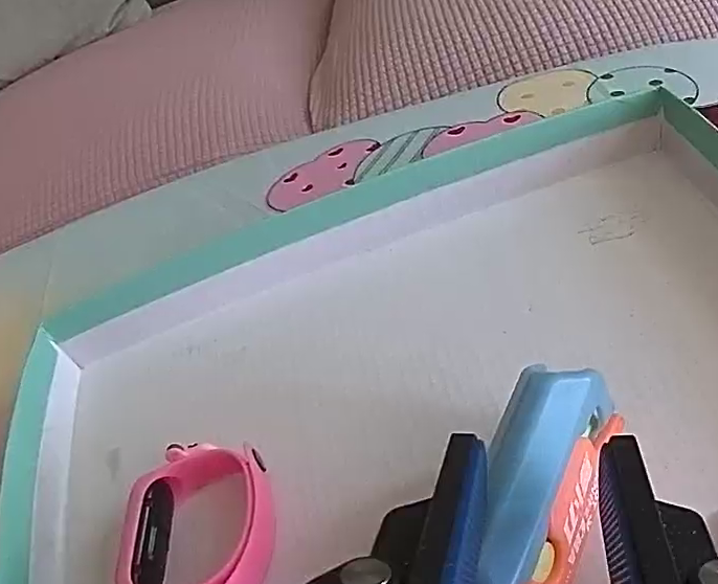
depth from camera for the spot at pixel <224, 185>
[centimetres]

~36 cm

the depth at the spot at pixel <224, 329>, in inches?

~10 in

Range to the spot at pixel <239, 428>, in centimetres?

~23 cm

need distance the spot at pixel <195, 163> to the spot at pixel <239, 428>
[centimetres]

~27 cm

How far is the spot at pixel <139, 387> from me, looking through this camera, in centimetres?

~26 cm

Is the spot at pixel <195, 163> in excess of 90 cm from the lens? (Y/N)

N

